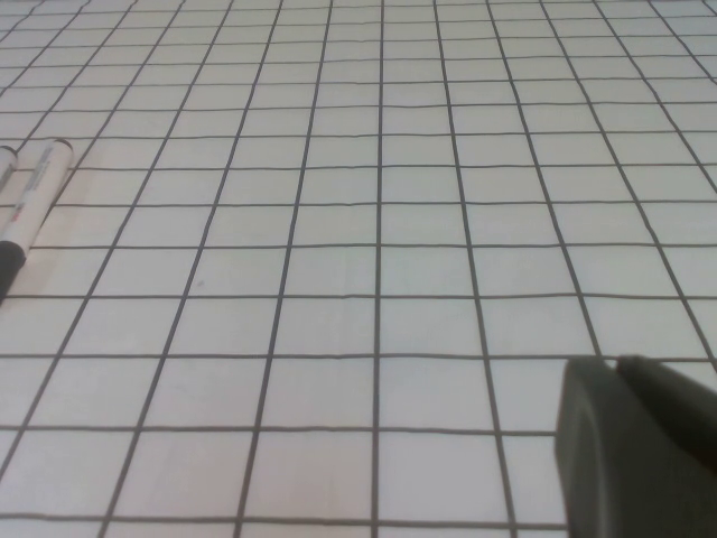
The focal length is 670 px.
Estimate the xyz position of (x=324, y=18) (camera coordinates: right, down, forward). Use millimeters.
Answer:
(-22, -230, 606)

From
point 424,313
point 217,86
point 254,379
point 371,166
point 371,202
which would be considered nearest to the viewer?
point 254,379

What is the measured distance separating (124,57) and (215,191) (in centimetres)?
22.7

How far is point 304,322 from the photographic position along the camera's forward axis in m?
0.315

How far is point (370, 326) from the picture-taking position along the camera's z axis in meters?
0.312

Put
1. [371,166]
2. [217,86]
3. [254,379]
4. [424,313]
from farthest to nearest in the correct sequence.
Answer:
[217,86]
[371,166]
[424,313]
[254,379]

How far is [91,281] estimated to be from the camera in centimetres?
34.5

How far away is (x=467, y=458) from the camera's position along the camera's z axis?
0.256 metres

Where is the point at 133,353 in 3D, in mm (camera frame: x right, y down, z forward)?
(-97, 35, 305)

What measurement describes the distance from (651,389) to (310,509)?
0.175m

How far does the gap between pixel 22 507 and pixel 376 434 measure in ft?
0.437

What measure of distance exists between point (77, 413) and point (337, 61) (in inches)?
13.99

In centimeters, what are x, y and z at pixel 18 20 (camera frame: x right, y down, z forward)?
(-30.9, -24.0, 63.7)

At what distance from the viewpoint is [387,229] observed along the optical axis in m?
0.367

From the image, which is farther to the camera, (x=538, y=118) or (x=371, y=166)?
(x=538, y=118)

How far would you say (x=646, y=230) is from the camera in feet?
1.172

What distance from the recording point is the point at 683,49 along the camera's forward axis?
1.714ft

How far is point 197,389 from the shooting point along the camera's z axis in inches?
11.35

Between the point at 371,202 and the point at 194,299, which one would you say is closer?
the point at 194,299

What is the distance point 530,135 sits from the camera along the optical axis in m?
0.437

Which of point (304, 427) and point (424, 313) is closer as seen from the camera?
point (304, 427)

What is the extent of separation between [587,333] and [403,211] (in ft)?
0.407

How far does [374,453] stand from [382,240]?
133mm
